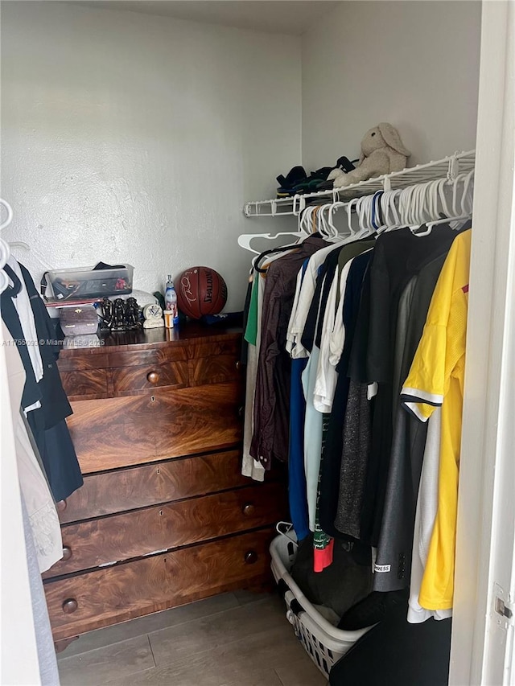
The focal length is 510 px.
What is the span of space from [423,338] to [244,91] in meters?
1.84

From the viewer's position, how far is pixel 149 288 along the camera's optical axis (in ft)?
7.68

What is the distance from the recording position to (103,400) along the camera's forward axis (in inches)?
70.9

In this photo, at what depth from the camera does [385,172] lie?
1761 millimetres

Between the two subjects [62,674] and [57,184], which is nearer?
[62,674]

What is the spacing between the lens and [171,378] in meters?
1.88

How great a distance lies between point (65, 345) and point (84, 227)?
2.17 ft

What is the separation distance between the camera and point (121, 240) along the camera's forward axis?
2273 mm

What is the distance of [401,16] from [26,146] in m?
1.51

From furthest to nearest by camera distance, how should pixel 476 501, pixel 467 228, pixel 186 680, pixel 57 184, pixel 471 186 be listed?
pixel 57 184 → pixel 186 680 → pixel 471 186 → pixel 467 228 → pixel 476 501

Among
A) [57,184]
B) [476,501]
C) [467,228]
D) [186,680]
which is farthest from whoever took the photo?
[57,184]

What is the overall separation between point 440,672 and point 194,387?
3.80 feet

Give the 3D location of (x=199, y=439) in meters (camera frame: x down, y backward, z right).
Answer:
(0.37, -1.97, -0.22)

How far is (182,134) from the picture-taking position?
2311mm

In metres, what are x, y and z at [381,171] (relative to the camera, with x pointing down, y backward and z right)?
(-0.59, -1.75, 0.43)

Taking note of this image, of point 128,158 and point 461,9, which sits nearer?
point 461,9

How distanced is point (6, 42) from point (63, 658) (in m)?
2.35

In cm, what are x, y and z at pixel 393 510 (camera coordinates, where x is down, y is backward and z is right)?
(37, -114, 31)

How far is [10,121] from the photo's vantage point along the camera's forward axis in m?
2.04

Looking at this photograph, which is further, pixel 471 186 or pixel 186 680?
pixel 186 680

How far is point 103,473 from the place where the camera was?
1.84 meters

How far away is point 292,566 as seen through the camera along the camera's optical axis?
6.54 ft

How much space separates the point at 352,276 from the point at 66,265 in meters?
1.40
